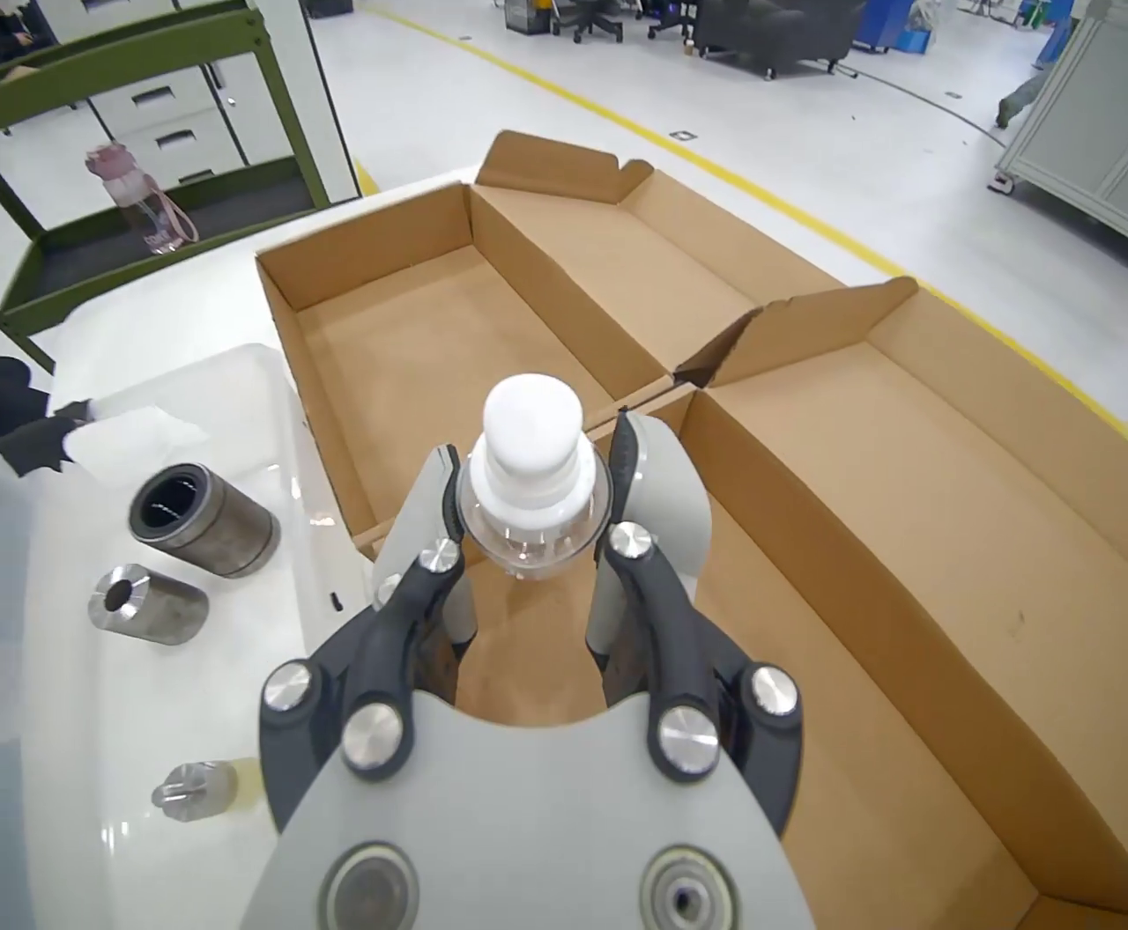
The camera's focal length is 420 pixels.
Question: gripper aperture needed for the silver cylinder at (x=236, y=527)? I need it in cm. Round it. Return JSON.
Answer: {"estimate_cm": 5}

Question: Between the bottle at (x=162, y=224) and the silver cylinder at (x=236, y=527), which is further from where the shot was taken? Return JSON.
Answer: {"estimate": "bottle"}

